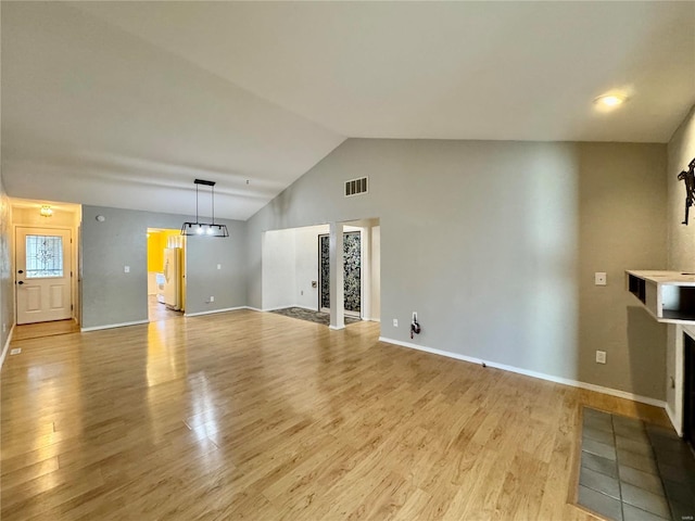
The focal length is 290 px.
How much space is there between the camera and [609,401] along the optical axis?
2924mm

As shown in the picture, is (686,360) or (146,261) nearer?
(686,360)

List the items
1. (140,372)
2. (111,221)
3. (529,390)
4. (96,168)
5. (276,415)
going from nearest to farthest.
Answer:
(276,415) < (529,390) < (140,372) < (96,168) < (111,221)

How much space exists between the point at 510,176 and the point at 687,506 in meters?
3.14

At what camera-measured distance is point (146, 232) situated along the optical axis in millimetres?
6598

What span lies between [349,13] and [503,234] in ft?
9.77

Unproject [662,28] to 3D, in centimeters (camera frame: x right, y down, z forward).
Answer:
(159, -117, 146)

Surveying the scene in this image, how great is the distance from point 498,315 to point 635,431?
157 centimetres

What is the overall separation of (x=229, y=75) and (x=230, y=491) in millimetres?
3602

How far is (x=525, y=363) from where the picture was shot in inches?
140

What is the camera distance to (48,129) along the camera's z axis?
354 cm

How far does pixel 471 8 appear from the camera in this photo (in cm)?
157

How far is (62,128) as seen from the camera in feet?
11.6

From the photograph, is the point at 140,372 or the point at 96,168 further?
the point at 96,168

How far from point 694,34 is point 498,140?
225 cm

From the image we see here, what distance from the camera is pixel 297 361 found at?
4.05 m

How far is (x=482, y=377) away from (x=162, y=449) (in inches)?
130

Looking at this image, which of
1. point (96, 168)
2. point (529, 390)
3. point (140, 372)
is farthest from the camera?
point (96, 168)

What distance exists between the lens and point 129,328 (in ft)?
20.0

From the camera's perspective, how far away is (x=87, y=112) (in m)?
3.36

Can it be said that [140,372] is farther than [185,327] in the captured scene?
No

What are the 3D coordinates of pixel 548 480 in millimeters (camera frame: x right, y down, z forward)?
(1307, 1427, 1884)

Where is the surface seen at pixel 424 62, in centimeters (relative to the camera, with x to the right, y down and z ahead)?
(57, -147, 215)
